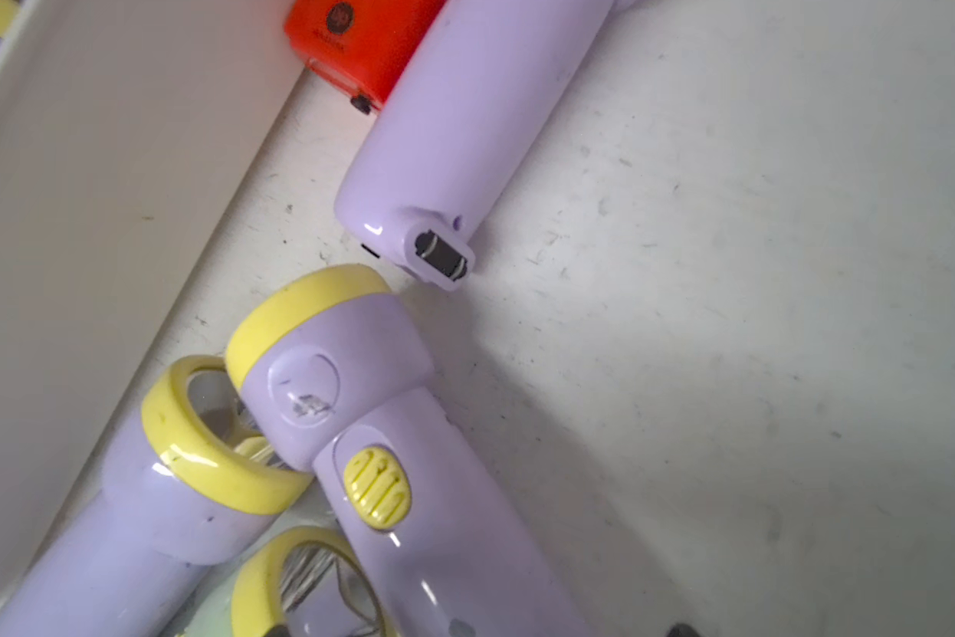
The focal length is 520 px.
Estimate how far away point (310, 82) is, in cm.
17.0
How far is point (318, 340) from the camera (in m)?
0.114
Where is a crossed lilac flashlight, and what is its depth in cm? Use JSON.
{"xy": [386, 509], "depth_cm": 11.1}
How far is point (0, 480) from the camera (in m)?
0.138
